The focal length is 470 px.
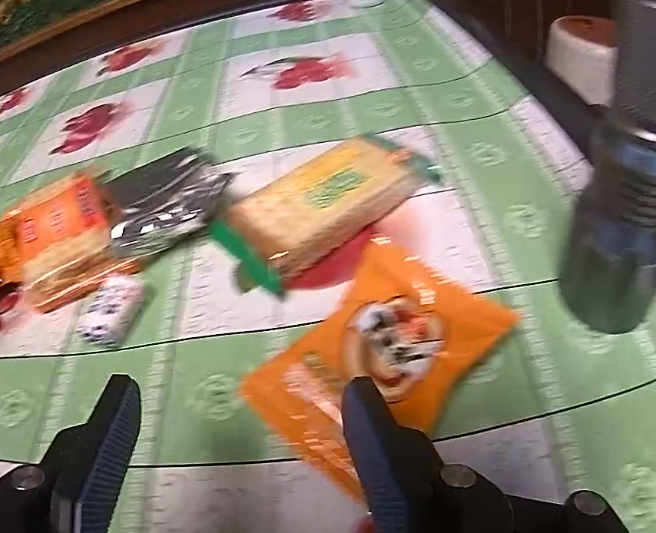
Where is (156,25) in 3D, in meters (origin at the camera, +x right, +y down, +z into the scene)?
(-0.429, -0.643, 1.076)

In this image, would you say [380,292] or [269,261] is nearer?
[380,292]

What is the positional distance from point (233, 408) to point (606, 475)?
0.137 meters

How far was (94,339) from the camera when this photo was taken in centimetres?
19.4

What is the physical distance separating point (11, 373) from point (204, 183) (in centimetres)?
13.9

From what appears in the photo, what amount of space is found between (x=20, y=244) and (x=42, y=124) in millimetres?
268

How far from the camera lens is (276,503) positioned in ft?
0.459

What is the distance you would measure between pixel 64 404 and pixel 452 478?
0.551 feet

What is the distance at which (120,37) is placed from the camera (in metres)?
1.074

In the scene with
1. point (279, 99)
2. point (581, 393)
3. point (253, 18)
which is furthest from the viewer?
point (253, 18)

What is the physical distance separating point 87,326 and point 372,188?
5.65 inches

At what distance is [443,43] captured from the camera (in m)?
0.363

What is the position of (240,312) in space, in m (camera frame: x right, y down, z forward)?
(-0.037, 0.020, 0.200)

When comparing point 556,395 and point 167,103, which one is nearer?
point 556,395

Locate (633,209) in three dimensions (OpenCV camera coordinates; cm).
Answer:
(10.0, -1.8, 12.9)

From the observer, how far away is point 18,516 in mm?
57

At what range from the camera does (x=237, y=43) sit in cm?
45.1

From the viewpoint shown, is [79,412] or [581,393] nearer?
[581,393]

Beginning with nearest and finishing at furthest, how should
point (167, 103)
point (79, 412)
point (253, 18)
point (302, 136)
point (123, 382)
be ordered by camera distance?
point (123, 382) → point (79, 412) → point (302, 136) → point (167, 103) → point (253, 18)

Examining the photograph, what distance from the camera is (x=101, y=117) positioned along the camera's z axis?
0.387 m

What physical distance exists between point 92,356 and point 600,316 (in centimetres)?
21.5

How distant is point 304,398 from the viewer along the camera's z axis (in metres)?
0.148

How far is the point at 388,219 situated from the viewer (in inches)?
8.97
